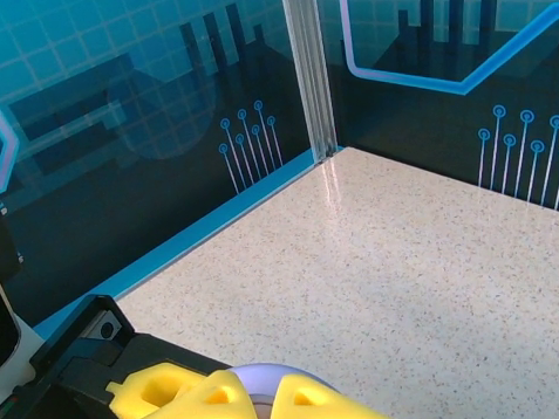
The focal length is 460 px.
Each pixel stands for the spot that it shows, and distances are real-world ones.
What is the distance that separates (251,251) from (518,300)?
361 mm

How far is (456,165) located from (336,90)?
10.18 inches

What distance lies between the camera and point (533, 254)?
58.2 centimetres

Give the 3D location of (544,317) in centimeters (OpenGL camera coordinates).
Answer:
(28.9, -11.9, -50.5)

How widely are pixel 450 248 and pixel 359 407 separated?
58.5 cm

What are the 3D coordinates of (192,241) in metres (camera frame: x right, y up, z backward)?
(-0.146, -0.054, -0.764)

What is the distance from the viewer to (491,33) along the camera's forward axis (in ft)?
1.95

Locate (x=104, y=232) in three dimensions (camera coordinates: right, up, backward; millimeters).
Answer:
(-274, -36, -707)

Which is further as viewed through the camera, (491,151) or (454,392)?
(491,151)

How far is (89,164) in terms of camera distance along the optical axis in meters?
0.66

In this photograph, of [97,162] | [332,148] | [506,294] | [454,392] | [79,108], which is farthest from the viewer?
[332,148]

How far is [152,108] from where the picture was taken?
69.5cm

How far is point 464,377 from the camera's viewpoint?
465 mm

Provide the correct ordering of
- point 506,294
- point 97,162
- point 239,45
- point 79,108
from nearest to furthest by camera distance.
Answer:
point 506,294, point 79,108, point 97,162, point 239,45

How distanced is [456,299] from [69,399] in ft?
1.64

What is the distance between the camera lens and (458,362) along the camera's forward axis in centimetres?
48.1

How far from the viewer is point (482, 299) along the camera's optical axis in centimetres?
54.2

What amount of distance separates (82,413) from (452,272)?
52.8cm

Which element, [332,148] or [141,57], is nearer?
[141,57]

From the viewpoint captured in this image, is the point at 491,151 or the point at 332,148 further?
the point at 332,148

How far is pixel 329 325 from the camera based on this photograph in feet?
1.81

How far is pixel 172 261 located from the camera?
73.5 cm
